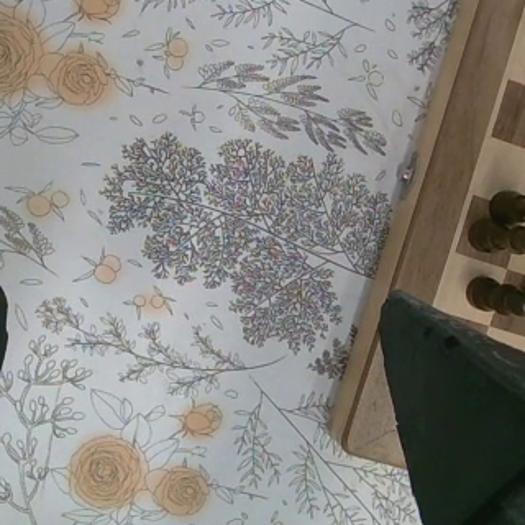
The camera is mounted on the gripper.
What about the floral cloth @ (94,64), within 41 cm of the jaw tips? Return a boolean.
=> True
